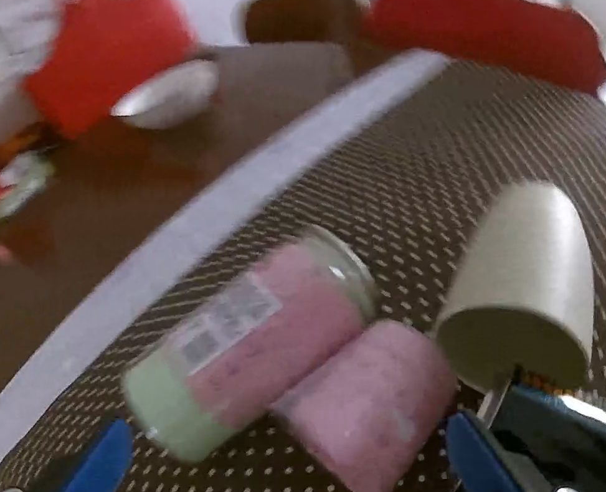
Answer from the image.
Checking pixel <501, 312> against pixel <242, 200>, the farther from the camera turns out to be pixel <242, 200>.
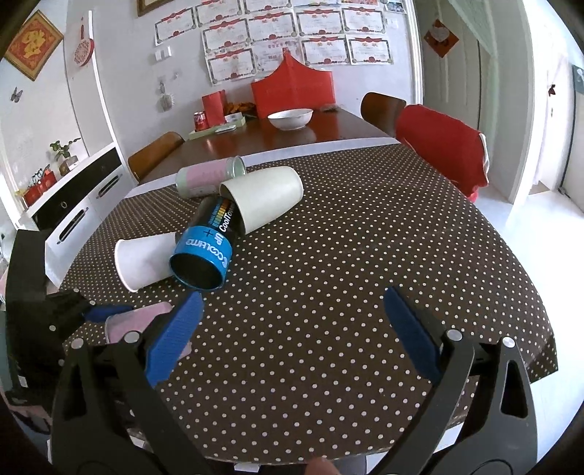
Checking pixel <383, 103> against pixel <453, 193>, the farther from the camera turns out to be pixel <383, 103>.
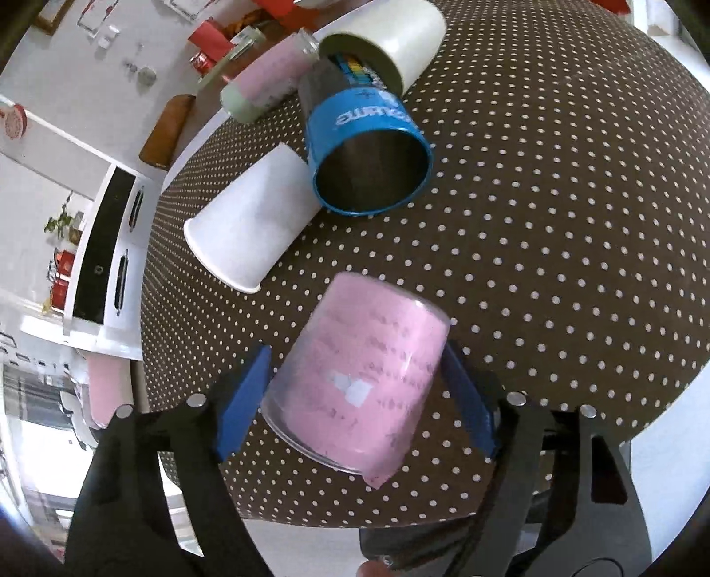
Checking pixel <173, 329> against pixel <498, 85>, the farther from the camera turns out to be pixel <173, 329>.
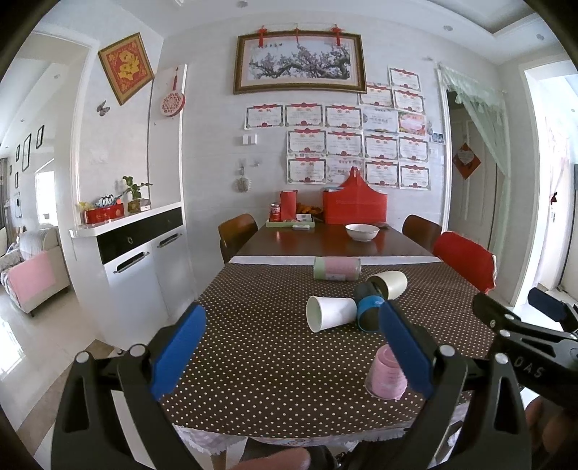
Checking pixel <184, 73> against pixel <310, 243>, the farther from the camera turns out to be pixel <184, 73>.
